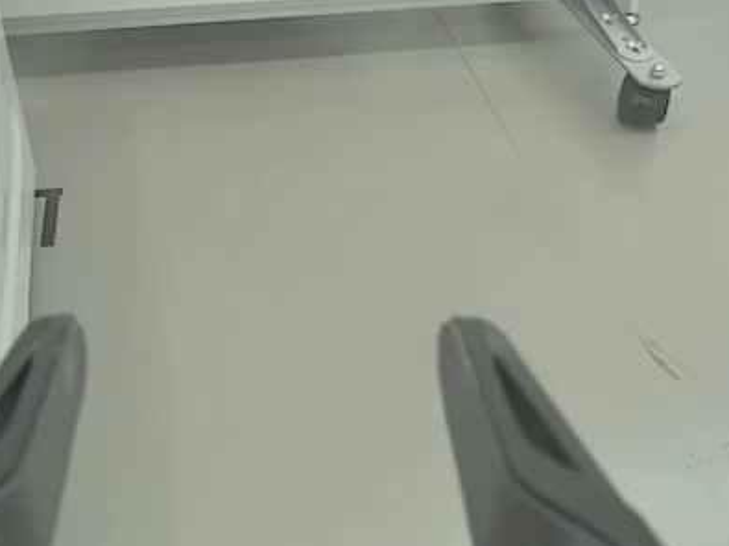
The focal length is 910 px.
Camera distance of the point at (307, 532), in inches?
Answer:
I'd say 22.0in.
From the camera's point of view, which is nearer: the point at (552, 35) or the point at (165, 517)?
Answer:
The point at (165, 517) is closer.
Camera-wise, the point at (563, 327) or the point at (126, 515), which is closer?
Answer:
The point at (126, 515), by the look of it.
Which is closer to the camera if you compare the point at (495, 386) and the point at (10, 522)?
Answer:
I'd say the point at (10, 522).
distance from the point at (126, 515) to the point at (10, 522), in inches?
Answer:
19.7in
